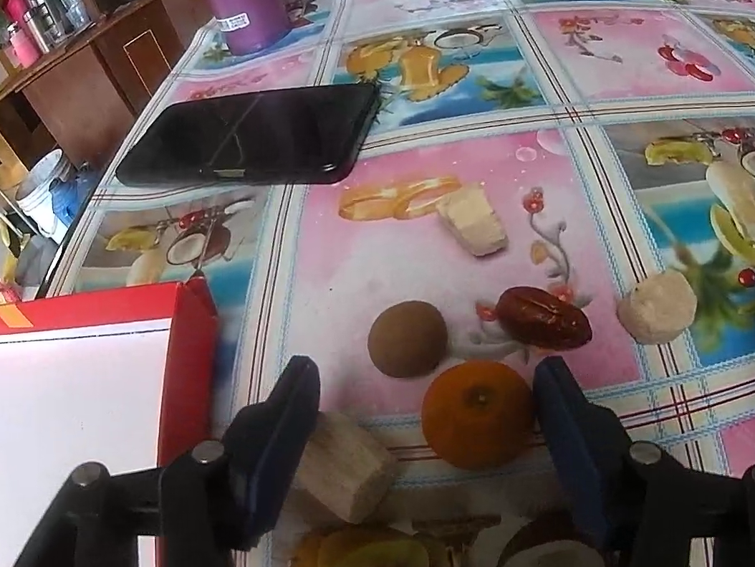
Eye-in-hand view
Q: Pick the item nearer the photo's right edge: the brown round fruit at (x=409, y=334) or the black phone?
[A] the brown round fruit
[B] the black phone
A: A
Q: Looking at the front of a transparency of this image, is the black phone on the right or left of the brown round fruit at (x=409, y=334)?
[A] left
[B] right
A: A
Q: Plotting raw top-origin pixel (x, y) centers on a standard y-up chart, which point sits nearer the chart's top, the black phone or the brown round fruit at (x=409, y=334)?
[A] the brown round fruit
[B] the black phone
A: A
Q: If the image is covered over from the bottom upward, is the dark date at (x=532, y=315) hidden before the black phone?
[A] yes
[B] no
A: A
